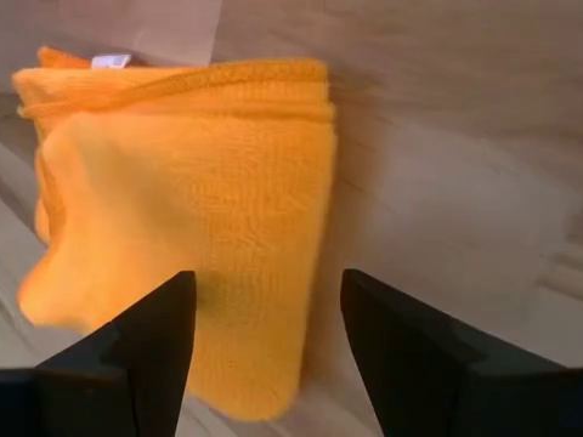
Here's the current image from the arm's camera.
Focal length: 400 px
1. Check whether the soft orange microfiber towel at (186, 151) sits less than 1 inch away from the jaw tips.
No
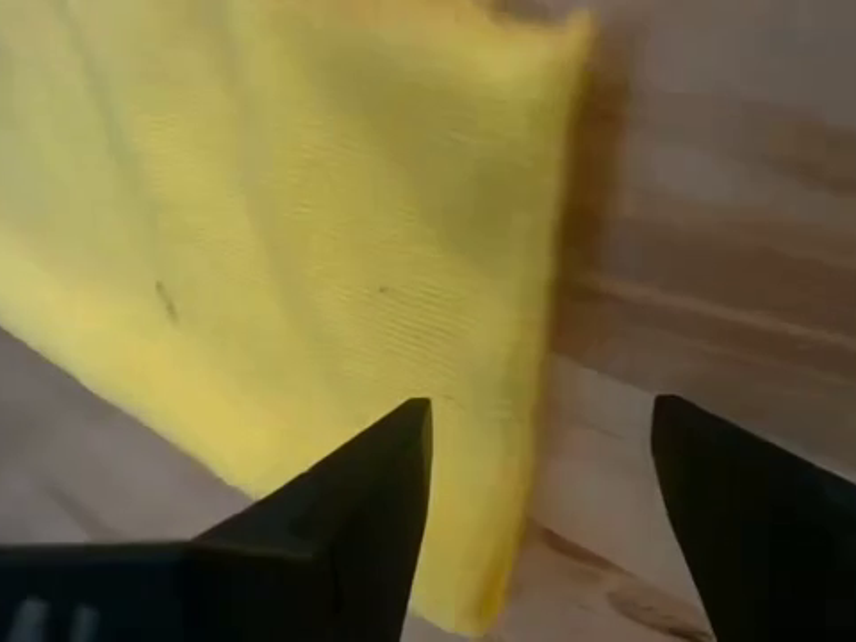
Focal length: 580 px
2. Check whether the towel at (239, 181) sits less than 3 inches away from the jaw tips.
No
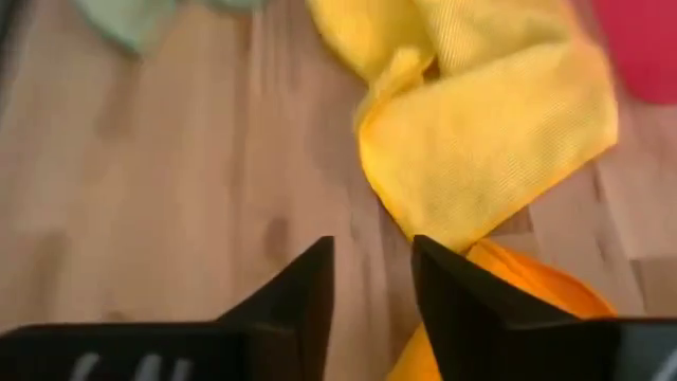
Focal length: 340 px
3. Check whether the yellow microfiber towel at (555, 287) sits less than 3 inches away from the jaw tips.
No
